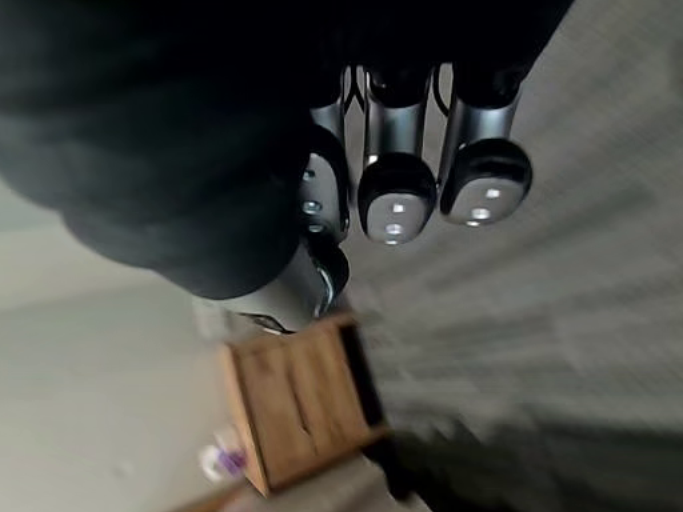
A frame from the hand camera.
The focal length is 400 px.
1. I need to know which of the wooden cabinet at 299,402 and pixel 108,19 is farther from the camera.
Of the wooden cabinet at 299,402 and pixel 108,19, the one with the larger depth is the wooden cabinet at 299,402.
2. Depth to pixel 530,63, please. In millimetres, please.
The depth of pixel 530,63 is 77 mm.
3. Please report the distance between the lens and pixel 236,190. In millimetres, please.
The estimated depth of pixel 236,190 from the camera is 62 mm.
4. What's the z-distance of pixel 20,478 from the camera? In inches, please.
From the viewpoint of this photo, pixel 20,478 is 45.8 in away.
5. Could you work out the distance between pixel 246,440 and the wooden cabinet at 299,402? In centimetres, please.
From pixel 246,440 to the wooden cabinet at 299,402 it is 18.1 cm.
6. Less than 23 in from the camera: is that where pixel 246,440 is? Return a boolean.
false
